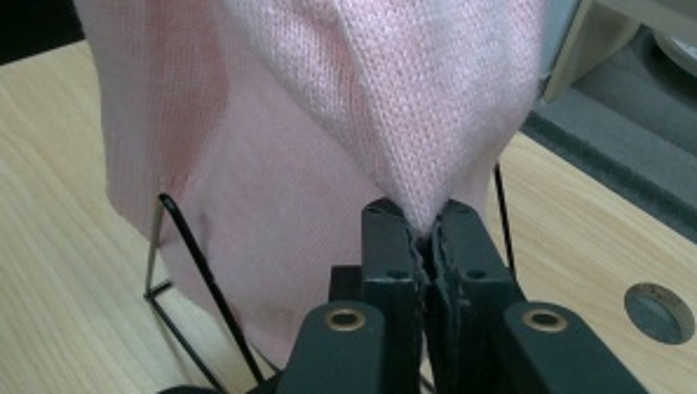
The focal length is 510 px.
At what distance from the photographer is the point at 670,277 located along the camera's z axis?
37.1 cm

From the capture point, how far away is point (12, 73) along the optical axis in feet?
1.591

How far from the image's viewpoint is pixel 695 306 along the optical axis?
0.355 m

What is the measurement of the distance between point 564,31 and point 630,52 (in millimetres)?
526

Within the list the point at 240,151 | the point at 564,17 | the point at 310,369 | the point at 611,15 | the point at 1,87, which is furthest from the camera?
the point at 611,15

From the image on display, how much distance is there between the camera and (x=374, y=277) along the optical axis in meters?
0.079

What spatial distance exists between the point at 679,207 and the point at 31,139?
1.353 metres

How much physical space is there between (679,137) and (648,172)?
0.699ft

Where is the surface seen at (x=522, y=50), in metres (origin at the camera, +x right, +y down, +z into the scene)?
(0.039, -0.033, 0.112)

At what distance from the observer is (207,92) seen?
0.574 ft

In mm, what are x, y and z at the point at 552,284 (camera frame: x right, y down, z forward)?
(148, 64, 361)

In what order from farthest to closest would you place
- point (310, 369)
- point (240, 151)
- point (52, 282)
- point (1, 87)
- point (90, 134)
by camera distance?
point (1, 87) → point (90, 134) → point (52, 282) → point (240, 151) → point (310, 369)

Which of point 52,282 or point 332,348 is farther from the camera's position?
point 52,282

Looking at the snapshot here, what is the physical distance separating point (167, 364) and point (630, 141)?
1.430 m

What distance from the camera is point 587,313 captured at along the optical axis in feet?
1.137

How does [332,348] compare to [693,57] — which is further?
[693,57]

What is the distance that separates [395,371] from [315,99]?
5.3 cm

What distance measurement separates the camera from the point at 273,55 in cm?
10.1

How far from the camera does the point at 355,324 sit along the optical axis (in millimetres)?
71

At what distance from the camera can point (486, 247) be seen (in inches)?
3.40

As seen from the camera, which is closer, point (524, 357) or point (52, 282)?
point (524, 357)

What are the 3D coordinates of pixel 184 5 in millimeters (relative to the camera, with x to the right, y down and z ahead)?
(-49, -58, 157)

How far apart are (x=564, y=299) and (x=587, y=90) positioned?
1.389 meters
